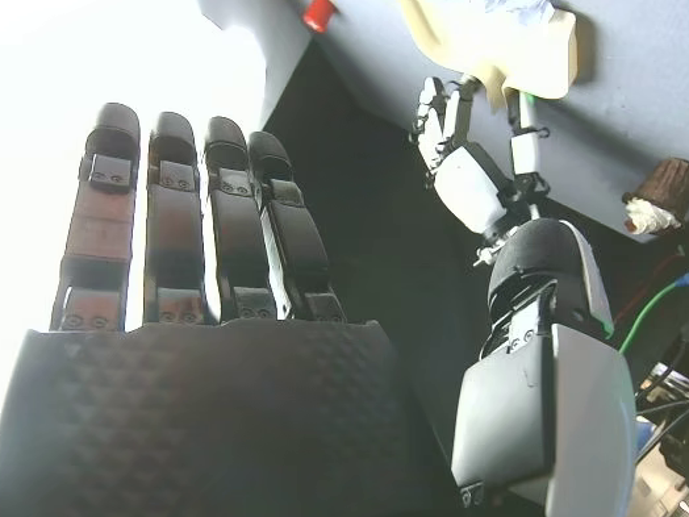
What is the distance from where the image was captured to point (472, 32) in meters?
0.421

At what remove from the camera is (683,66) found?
0.322 m

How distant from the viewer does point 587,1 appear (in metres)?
0.325

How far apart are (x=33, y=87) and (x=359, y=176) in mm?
505

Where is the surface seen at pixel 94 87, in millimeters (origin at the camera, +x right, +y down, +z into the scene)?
(-272, -187, 448)

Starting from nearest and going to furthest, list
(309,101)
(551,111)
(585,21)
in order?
(585,21) < (551,111) < (309,101)

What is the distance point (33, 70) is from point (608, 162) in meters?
0.633

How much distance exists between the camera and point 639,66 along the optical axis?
351 millimetres

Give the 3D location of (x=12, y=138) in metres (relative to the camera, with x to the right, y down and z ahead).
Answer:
(-0.331, -0.121, 0.397)

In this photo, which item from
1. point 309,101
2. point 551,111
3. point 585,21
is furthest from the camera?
point 309,101

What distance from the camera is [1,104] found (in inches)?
15.11

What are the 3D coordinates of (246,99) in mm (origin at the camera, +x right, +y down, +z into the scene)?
(-140, -227, 611)

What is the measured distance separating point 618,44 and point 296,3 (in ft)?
1.407

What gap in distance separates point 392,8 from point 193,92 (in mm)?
261

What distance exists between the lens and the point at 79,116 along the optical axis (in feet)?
1.458

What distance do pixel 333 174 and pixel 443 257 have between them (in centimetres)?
24.6

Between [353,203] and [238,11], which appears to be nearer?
[238,11]

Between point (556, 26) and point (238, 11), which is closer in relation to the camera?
point (556, 26)

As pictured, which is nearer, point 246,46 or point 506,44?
point 506,44

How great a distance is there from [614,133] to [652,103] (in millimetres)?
77

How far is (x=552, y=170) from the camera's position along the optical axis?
61.5cm

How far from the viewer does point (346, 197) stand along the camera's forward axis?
2.521ft

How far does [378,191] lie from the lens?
2.542ft
